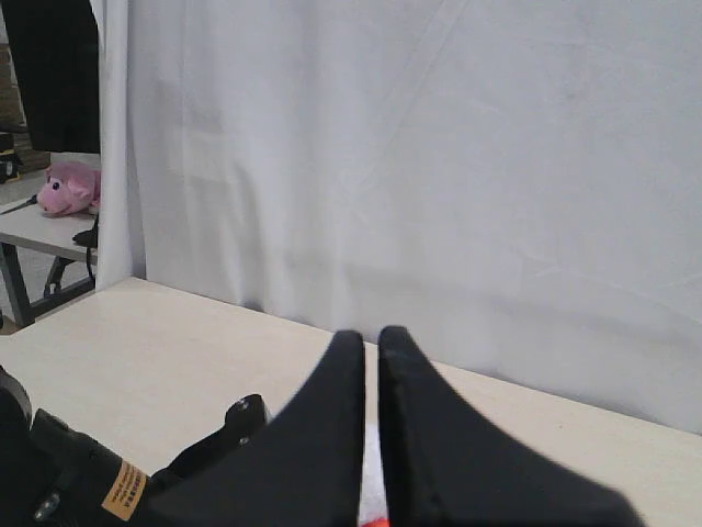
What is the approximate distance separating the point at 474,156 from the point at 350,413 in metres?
0.641

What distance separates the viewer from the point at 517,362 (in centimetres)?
74.5

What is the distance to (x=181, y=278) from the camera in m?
0.969

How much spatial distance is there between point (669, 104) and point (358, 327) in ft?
1.655

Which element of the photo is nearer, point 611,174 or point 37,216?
point 611,174

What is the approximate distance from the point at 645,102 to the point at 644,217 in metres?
0.128

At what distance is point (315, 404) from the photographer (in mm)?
83

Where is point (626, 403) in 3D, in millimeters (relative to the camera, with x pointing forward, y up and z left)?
(695, -204, -352)

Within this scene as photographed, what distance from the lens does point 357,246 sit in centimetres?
80.2

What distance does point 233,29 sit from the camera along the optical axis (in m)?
0.774

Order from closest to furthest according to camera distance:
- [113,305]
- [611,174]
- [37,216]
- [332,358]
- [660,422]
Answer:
[332,358], [611,174], [660,422], [113,305], [37,216]

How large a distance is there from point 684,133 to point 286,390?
1.831 ft

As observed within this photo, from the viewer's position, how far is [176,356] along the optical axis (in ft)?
2.580

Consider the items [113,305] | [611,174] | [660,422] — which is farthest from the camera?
[113,305]

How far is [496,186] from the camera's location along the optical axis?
686mm

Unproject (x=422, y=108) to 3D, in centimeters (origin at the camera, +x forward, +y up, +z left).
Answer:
(69.9, 17.4, -9.4)

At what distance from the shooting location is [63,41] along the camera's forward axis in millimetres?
1061

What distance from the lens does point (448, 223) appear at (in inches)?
28.71

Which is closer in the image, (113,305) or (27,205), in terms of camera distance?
(113,305)

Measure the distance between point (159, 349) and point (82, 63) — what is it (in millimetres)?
611

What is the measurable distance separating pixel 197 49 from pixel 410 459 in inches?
32.83

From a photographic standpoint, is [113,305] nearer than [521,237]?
No

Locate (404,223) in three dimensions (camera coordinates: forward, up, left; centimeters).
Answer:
(75.8, 2.7, -7.6)
